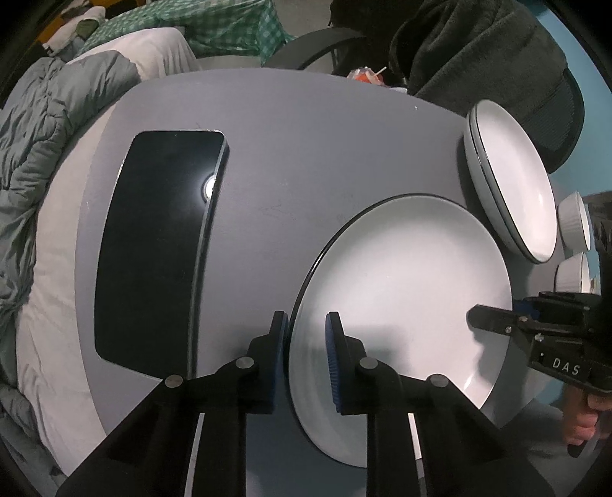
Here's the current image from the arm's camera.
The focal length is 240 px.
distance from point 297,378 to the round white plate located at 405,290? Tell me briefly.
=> ~79 mm
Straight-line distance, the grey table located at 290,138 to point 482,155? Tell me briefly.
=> Looks like 140 mm.
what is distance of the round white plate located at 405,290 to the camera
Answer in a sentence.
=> The depth is 128 mm.
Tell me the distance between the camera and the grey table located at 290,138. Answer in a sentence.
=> It's about 132 mm away.
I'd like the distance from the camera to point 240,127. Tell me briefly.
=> Maybe 127 mm.
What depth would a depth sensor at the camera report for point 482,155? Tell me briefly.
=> 123 mm, roughly.
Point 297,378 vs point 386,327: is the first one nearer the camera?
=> yes
